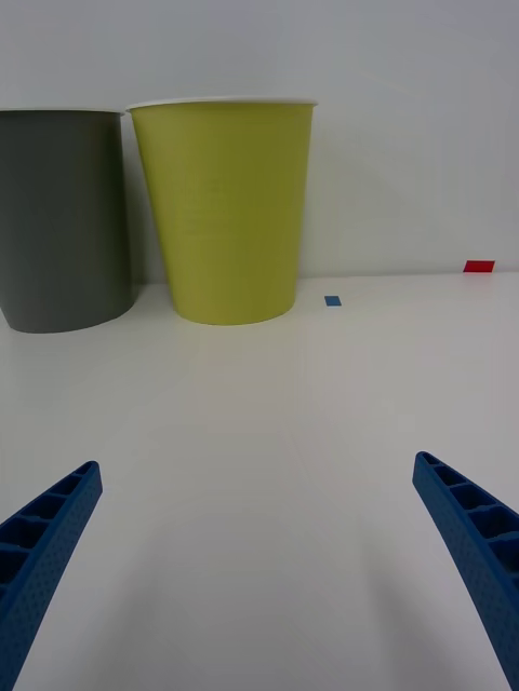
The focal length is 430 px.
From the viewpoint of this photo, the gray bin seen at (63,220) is 17.5 in away.
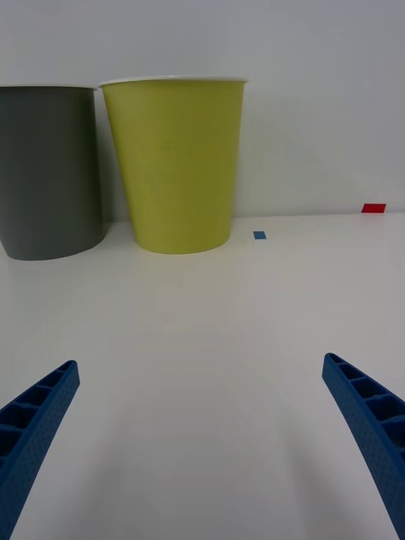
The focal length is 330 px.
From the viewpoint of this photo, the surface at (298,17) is 20.3 in away.
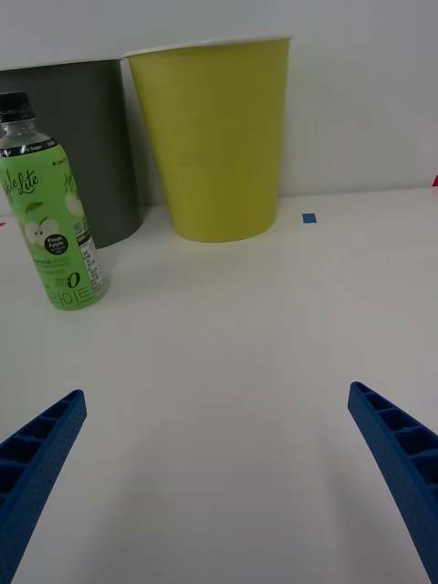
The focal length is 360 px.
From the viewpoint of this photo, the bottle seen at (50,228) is 13.2 in away.
